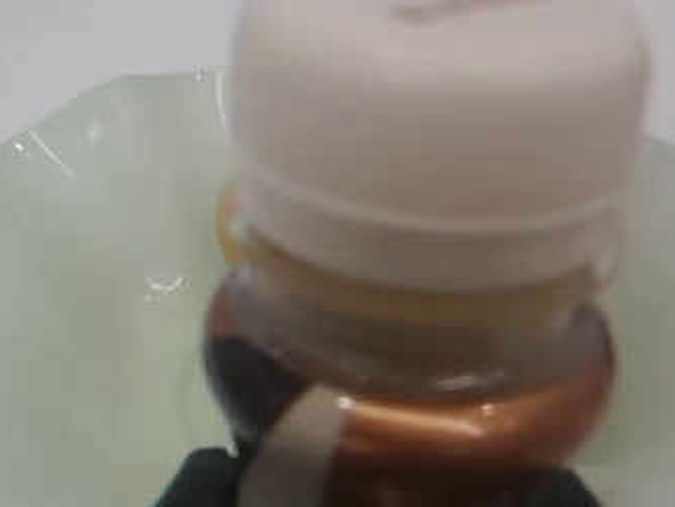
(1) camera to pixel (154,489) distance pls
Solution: 256 millimeters
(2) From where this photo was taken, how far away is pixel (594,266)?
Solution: 304 millimeters
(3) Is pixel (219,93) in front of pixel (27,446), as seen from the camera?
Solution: no
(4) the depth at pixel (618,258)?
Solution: 297 millimeters
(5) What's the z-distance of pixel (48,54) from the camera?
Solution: 496 millimeters
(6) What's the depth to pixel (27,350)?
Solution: 261 millimeters
